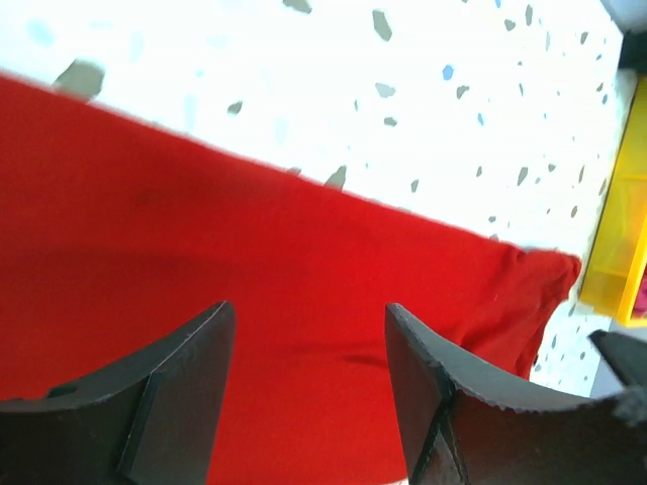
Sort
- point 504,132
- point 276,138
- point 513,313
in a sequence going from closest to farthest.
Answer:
point 276,138 < point 504,132 < point 513,313

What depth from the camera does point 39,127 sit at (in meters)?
0.15

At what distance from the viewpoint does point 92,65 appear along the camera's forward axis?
0.16 meters

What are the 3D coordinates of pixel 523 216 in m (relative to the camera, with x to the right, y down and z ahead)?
(0.195, -0.029, 0.396)

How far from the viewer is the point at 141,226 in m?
0.18

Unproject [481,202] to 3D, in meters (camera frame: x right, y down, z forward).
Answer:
(0.134, -0.038, 0.347)

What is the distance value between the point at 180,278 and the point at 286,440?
137mm

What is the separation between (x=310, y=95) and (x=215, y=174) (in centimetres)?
7.3

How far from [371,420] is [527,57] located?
1.112 ft

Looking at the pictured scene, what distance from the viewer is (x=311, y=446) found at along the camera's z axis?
27.5 cm

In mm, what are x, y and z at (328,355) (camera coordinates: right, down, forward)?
(-1, 74, 266)

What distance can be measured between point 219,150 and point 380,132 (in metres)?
0.11

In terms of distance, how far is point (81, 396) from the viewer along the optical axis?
0.07 metres

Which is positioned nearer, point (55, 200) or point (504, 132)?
point (55, 200)

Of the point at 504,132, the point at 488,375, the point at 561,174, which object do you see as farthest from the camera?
the point at 561,174

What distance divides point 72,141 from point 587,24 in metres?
0.48

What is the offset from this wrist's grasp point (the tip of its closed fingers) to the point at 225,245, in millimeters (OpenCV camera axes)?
(-47, -25, 60)

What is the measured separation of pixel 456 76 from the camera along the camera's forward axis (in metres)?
0.29

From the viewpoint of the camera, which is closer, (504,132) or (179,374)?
(179,374)

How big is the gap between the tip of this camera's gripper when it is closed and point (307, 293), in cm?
9.8

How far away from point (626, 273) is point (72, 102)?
22.88 inches

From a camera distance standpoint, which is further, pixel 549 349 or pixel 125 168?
pixel 549 349

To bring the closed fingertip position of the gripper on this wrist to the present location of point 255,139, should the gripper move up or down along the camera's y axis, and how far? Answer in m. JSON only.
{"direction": "up", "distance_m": 0.081}

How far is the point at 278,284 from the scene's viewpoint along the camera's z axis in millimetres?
232

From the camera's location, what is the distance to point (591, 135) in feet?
1.50

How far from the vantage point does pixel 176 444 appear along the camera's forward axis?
90mm

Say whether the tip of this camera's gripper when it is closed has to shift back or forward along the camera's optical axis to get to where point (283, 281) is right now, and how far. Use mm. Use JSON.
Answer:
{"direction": "forward", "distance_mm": 86}
